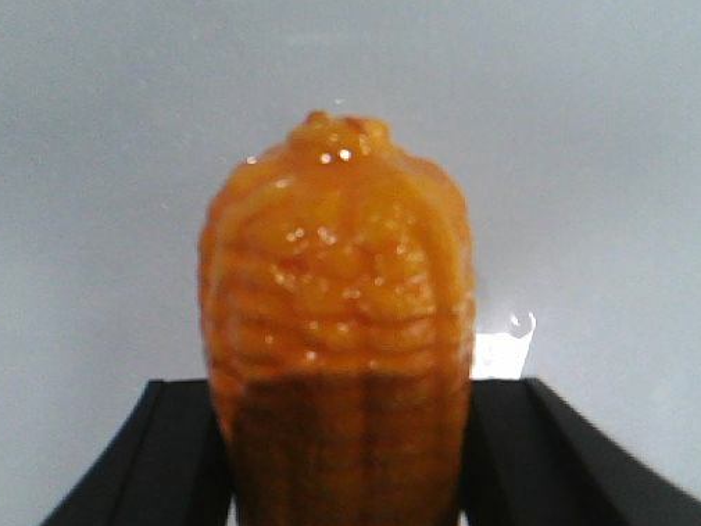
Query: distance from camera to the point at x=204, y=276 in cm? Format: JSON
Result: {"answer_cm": 9.8}
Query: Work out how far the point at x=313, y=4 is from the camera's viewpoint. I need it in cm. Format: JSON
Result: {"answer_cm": 14.3}
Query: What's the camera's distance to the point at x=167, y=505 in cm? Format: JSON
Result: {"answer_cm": 8.2}
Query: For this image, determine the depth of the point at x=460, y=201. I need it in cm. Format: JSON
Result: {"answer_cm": 15.1}
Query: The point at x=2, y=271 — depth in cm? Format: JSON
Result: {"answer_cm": 16.1}
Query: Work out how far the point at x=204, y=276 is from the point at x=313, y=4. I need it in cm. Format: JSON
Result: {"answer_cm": 7.4}
